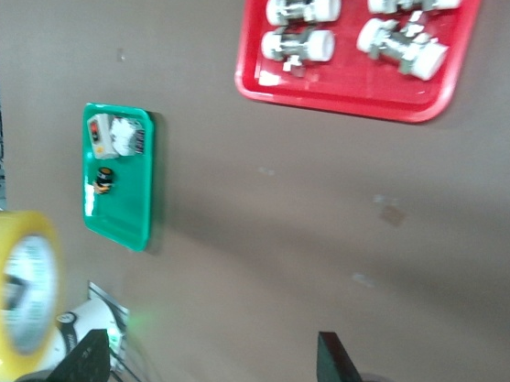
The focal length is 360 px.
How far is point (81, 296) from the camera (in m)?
1.109
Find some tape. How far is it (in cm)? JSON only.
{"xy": [3, 272], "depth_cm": 19.7}
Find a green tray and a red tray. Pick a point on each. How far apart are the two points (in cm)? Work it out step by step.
Green tray: at (116, 213), depth ≈ 91.5 cm
Red tray: at (352, 84), depth ≈ 51.4 cm
Difference in the image plane ≈ 52.0 cm
Depth difference = 91.5 - 51.4 = 40.1 cm
Distance = sqrt(difference in the image plane^2 + depth difference^2) = sqrt(52.0^2 + 40.1^2) = 65.7 cm
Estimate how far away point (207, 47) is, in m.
0.669
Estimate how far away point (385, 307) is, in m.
0.541
